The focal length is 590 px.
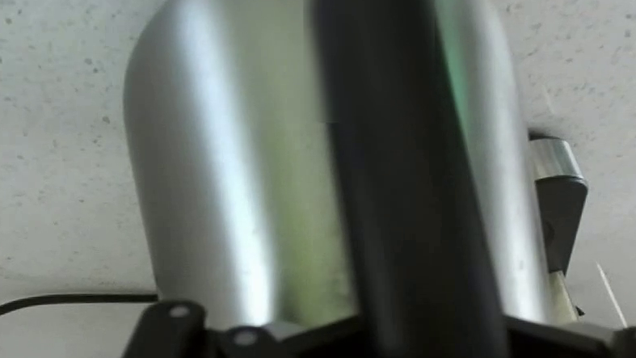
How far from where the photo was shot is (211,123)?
188 millimetres

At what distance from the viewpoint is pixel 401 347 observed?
0.385 ft

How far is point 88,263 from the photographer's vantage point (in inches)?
16.10

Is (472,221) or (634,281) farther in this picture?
(634,281)

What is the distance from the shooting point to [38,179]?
31.1 cm

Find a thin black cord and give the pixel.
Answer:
[12,305]

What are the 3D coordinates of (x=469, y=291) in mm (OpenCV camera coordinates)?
(32, 24, 126)

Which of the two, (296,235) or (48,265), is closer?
(296,235)

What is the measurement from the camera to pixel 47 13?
22.1cm

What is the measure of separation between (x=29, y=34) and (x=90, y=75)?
0.099 ft

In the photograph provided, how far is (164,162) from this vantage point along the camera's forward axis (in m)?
0.201

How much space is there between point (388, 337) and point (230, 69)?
4.12 inches

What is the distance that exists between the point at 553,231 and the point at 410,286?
0.295 meters

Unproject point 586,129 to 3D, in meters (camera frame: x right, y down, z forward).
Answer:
(0.158, -0.029, 0.362)

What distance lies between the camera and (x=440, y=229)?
0.132m

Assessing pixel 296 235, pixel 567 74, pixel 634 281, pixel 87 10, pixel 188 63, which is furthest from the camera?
pixel 634 281

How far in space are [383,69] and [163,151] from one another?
3.53 inches

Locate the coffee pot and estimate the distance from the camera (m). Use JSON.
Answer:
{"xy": [223, 139], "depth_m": 0.185}

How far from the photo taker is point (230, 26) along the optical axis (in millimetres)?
192
